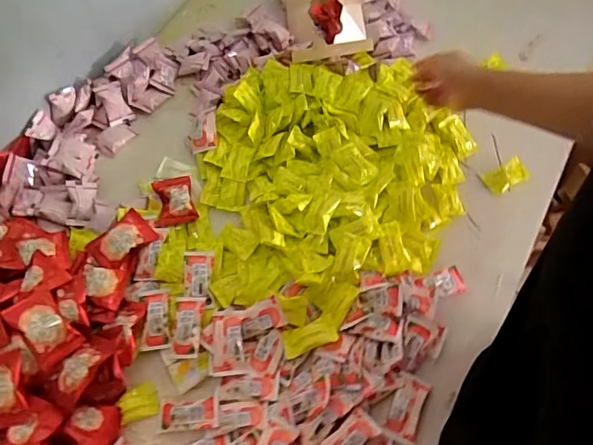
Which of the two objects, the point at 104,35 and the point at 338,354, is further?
the point at 104,35

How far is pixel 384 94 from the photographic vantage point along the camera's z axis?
73.6 centimetres

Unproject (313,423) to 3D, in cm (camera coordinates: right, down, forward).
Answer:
(1.9, 22.3, 54.3)

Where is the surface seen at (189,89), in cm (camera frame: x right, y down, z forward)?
(-17.3, -21.4, 78.5)

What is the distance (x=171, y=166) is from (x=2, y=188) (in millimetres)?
228

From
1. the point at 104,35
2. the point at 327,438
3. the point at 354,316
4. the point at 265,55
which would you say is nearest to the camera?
the point at 327,438

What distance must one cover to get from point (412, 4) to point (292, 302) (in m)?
0.581

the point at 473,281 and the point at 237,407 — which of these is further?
the point at 473,281

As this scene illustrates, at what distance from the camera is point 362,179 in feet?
2.165

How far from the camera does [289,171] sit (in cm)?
69.0

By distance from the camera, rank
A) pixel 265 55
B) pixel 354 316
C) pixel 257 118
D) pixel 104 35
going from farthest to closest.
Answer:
pixel 104 35, pixel 265 55, pixel 257 118, pixel 354 316

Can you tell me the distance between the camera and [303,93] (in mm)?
730

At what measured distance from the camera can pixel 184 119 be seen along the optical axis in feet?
2.530

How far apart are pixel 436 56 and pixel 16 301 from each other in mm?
610

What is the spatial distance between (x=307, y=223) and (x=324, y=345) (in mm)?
159

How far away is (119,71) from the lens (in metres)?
0.753

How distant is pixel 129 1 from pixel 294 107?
568 millimetres

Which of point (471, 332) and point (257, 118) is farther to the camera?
point (257, 118)

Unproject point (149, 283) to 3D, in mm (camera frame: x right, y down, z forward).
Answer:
(-190, 80, 634)

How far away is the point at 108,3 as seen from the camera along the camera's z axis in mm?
993

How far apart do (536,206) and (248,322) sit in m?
0.428

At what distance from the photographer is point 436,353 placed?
586 mm

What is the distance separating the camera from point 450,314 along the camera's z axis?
612mm
